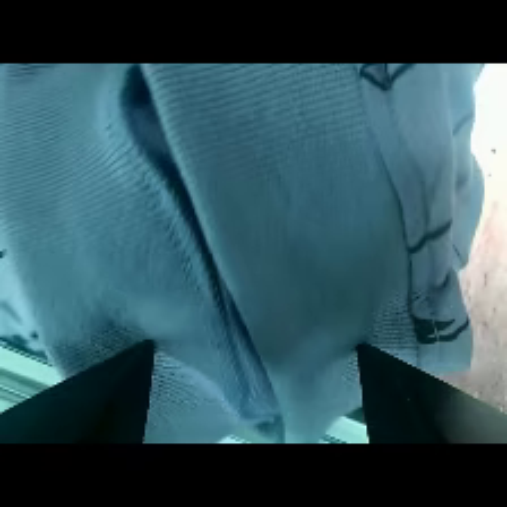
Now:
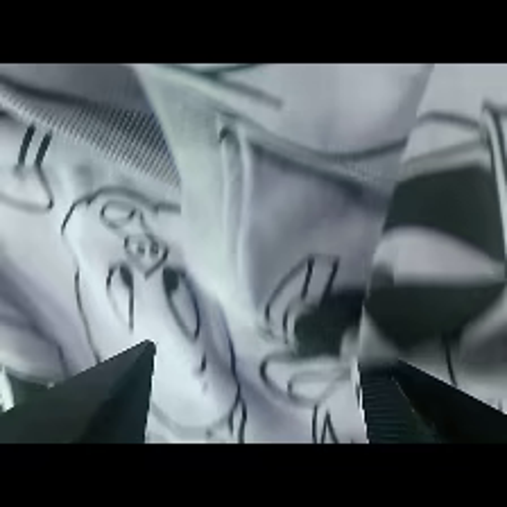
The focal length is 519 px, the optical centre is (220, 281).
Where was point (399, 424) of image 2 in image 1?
on the gripper
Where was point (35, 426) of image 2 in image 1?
on the gripper
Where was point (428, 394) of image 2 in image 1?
on the gripper
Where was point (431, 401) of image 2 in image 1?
on the gripper
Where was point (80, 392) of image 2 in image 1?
on the gripper
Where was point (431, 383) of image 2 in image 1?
on the gripper
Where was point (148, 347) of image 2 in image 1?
on the gripper
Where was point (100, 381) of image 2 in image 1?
on the gripper
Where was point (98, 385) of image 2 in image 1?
on the gripper
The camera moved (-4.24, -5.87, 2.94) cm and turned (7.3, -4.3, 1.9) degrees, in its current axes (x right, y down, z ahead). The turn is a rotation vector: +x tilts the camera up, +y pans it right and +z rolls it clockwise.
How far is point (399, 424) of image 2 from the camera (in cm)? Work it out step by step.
Match in image 1: it moves with the camera, so can't triangulate
Depth: about 13.2 cm
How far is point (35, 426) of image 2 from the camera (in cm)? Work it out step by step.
Match in image 1: it moves with the camera, so can't triangulate
Depth: about 10.4 cm
